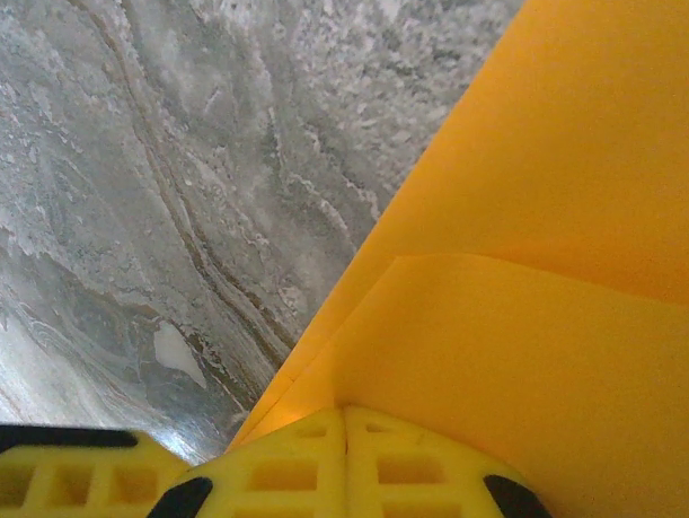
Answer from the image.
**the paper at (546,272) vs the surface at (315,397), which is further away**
surface at (315,397)

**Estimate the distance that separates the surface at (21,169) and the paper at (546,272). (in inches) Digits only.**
6.0

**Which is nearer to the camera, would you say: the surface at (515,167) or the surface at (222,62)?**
surface at (515,167)

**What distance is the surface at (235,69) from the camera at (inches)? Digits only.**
3.0

